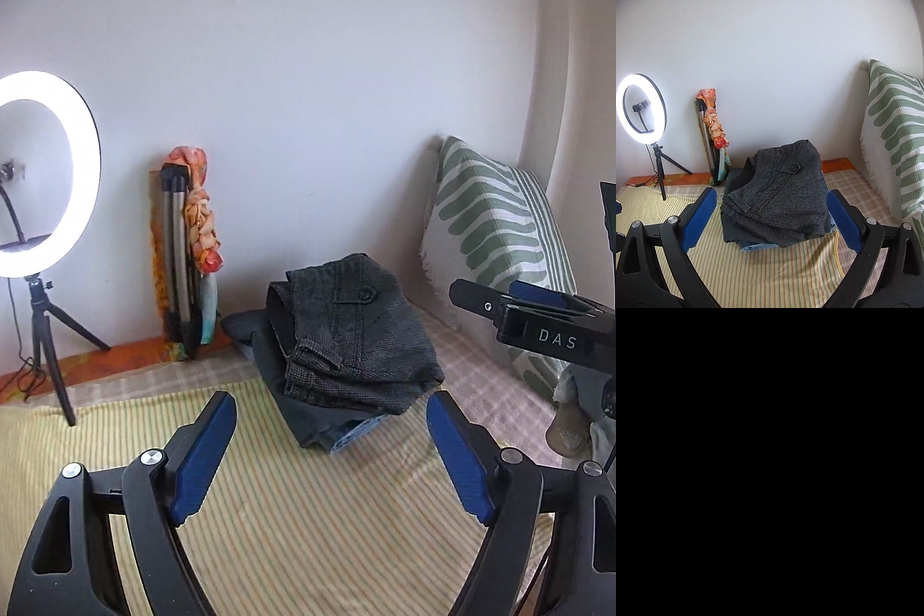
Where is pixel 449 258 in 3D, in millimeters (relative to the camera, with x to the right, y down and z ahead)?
(305, -110, 611)

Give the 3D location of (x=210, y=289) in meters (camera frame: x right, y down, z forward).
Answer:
(-0.144, -0.026, 0.434)

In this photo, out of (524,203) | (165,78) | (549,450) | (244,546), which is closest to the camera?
(244,546)

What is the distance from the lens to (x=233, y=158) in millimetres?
416

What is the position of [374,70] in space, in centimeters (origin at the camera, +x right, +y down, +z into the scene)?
(11.0, -43.0, 41.9)

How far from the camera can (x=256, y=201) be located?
0.47 m

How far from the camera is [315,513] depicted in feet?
0.91

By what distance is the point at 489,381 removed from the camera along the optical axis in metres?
0.49

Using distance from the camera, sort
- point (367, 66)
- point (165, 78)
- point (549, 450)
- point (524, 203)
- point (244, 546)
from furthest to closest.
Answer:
point (524, 203) → point (367, 66) → point (549, 450) → point (165, 78) → point (244, 546)

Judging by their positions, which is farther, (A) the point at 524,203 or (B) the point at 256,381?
(A) the point at 524,203

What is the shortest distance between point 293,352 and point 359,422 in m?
0.13

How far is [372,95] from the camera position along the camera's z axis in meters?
0.45

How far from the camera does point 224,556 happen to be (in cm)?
22.4

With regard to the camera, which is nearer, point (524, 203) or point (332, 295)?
point (332, 295)

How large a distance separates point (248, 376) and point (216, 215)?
0.26 meters

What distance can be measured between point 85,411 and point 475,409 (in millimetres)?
605

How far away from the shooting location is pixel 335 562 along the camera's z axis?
228 mm

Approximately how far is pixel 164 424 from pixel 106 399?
111mm

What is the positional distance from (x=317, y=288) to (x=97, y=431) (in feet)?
1.26

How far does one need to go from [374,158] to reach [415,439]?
498mm

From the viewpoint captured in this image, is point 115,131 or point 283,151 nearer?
point 115,131

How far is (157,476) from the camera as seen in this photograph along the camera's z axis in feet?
0.22

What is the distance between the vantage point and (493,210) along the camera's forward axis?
20.76 inches
